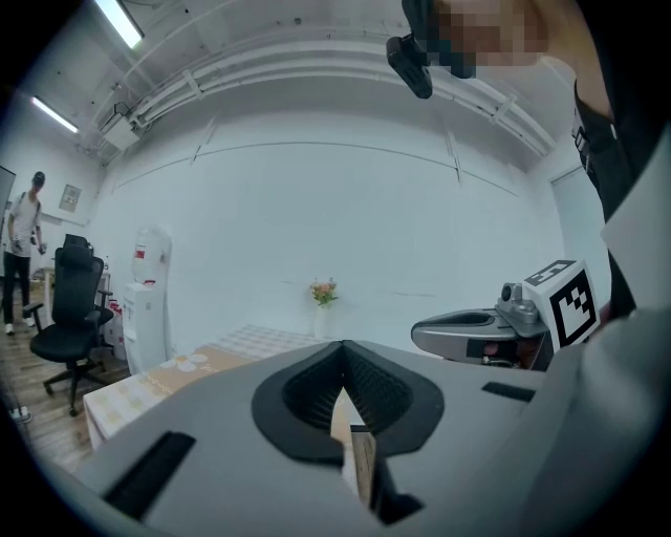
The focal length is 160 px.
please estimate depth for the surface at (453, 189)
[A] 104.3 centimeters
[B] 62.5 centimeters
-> A
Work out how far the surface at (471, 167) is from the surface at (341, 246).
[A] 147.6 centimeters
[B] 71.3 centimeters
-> A
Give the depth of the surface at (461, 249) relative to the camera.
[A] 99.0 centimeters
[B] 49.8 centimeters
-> A
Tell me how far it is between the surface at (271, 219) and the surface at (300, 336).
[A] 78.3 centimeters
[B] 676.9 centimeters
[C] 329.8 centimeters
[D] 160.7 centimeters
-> A
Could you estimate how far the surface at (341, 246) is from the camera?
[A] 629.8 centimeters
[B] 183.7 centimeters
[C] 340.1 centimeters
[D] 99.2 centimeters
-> D
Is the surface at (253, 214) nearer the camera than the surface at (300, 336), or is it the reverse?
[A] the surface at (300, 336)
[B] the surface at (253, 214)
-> A
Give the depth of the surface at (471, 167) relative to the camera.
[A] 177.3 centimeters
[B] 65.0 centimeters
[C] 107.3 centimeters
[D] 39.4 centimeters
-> C
